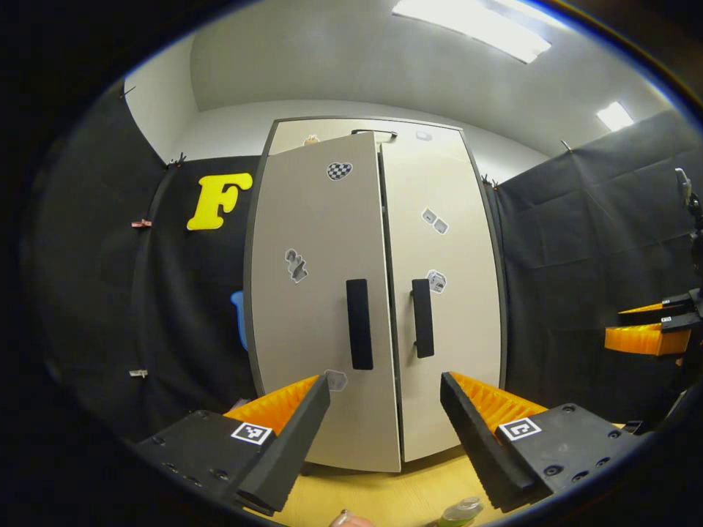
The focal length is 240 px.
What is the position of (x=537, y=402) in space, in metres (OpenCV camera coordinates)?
(0.968, 0.863, 0.736)

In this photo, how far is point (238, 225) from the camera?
884 mm

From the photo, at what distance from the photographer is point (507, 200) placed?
1.16 meters

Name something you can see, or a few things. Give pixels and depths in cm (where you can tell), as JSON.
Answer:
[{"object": "cabinet", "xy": [376, 293], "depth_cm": 32.0}, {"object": "bottle", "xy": [458, 508]}]

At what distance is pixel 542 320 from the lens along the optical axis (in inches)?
34.13

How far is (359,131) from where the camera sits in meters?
0.51

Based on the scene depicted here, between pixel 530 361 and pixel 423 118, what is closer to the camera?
pixel 530 361

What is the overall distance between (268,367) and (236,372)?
58.5 centimetres

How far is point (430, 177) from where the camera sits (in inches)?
15.90

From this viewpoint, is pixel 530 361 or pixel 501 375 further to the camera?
pixel 530 361

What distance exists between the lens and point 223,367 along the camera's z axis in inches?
29.75

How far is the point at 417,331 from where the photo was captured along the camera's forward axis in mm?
271

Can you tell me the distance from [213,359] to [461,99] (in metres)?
2.69

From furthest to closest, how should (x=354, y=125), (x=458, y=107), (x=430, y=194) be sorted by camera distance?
1. (x=458, y=107)
2. (x=354, y=125)
3. (x=430, y=194)

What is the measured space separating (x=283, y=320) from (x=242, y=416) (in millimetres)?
291

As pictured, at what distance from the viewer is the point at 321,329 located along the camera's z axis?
34.1 centimetres

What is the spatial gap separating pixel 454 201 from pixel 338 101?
1.84 metres

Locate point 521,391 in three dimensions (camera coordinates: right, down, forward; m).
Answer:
(0.926, 0.828, 0.865)
